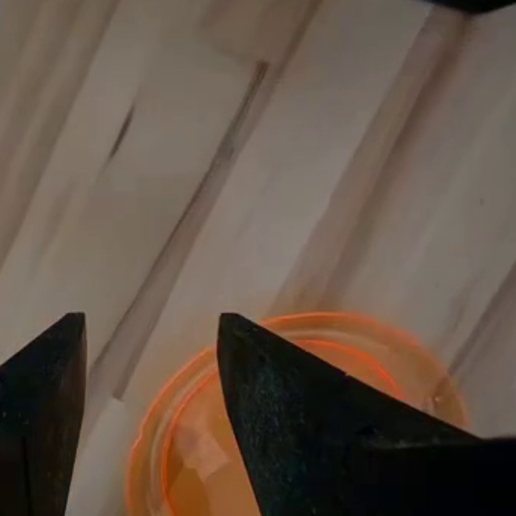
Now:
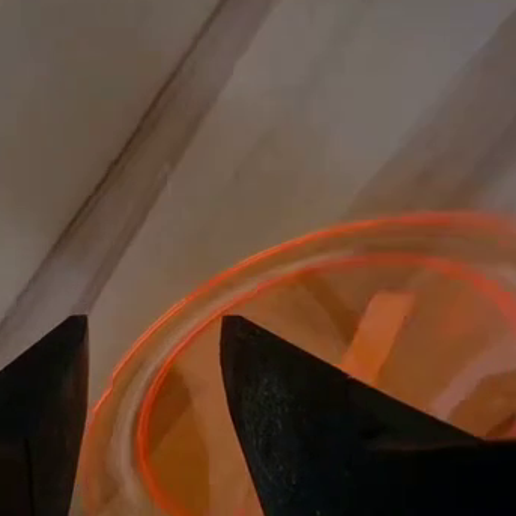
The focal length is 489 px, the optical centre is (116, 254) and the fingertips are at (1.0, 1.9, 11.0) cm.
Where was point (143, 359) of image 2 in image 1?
[161, 414]
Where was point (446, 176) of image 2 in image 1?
[321, 281]
